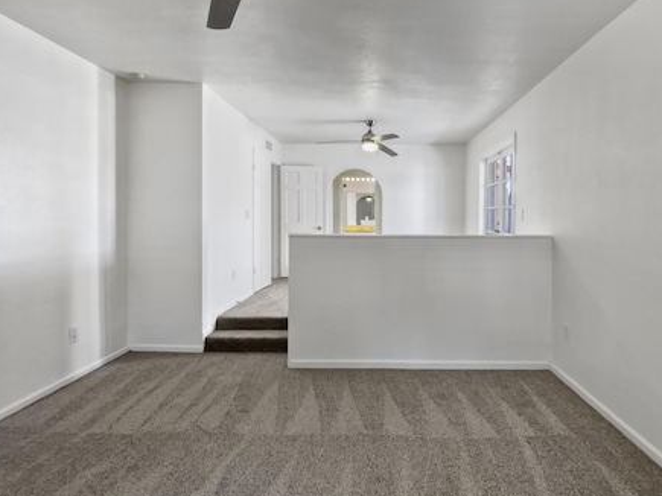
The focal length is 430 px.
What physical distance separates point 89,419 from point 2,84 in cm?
217

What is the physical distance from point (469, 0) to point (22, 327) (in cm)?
350

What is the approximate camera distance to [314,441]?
2500 mm

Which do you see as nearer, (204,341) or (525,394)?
(525,394)

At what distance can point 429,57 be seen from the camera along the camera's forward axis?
325cm

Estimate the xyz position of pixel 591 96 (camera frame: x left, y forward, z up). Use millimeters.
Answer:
(-1820, 2862, 1055)

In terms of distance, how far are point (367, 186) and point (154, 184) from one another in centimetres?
945

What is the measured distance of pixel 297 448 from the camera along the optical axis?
244 centimetres

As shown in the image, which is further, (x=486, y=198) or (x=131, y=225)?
(x=486, y=198)

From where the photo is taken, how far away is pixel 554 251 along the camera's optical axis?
3472 mm

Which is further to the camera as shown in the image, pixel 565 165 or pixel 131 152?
pixel 131 152

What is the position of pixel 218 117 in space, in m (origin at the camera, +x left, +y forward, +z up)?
(1.12, 4.57, 1.33)

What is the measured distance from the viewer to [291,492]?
204 centimetres

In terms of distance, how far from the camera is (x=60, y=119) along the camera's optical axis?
3.44 m

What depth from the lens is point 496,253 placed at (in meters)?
3.59

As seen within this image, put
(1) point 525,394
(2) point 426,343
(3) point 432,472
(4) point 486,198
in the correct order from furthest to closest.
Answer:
(4) point 486,198, (2) point 426,343, (1) point 525,394, (3) point 432,472

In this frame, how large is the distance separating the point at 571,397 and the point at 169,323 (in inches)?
138

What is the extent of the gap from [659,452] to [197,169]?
158 inches

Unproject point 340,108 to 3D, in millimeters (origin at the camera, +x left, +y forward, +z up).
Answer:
(-127, 4889, 1561)

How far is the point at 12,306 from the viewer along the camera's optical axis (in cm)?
303

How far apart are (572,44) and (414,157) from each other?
13.8ft

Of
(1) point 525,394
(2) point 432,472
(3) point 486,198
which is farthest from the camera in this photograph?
(3) point 486,198

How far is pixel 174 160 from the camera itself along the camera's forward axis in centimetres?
420
